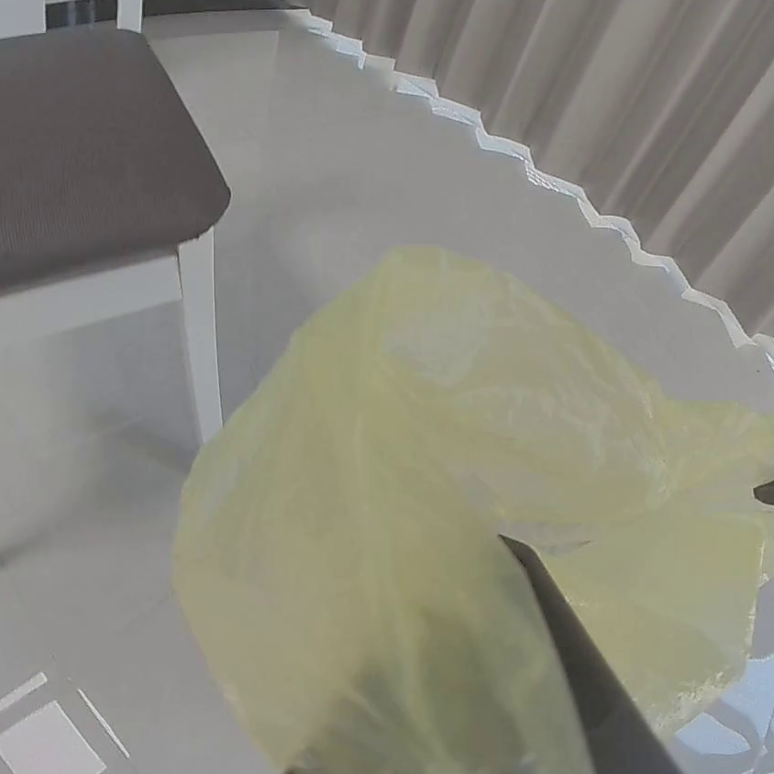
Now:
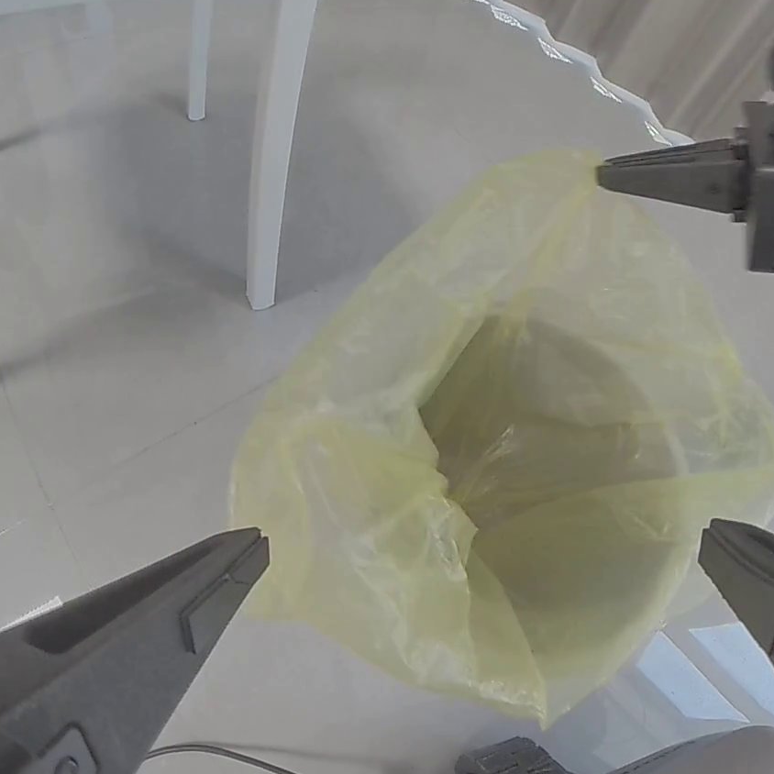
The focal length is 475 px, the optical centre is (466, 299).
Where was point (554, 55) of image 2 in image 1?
[490, 150]
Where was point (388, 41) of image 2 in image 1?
[323, 165]
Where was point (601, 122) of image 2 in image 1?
[535, 219]
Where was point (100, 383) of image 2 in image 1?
[91, 564]
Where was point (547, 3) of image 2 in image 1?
[480, 95]
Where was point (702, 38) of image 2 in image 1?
[629, 123]
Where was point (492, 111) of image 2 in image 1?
[425, 230]
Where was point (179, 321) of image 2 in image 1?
[149, 501]
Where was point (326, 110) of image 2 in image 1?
[264, 258]
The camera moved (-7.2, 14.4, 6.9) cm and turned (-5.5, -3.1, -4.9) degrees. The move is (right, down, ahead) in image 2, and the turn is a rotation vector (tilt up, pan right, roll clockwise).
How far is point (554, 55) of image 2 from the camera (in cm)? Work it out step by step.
Same point in image 1: (490, 150)
Lens distortion: too large to triangulate
Estimated depth ≈ 137.4 cm
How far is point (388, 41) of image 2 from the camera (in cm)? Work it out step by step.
Same point in image 1: (323, 165)
Lens distortion: too large to triangulate
Estimated depth ≈ 102.2 cm
